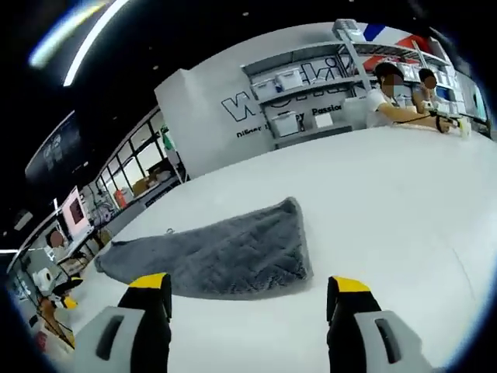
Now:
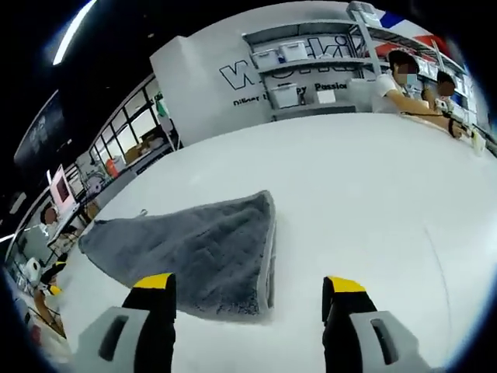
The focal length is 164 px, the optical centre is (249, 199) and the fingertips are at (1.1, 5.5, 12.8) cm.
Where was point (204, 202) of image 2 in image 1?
[235, 215]
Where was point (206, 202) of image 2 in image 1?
[237, 214]
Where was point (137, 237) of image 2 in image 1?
[169, 249]
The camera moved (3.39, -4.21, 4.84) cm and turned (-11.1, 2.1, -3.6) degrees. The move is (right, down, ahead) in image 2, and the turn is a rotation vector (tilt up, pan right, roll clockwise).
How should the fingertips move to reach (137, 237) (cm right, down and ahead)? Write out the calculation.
In image 1: (169, 249)
Lens distortion: too large to triangulate
Depth by eye ≈ 24.4 cm
Right of the camera ≈ -20.5 cm
Down from the camera ≈ 6.9 cm
From the fingertips = (right, down, depth) − fingertips = (-20.5, 6.9, 24.4) − (1.1, 5.5, 12.8) = (-21.6, 1.4, 11.6) cm
Between the fingers? no
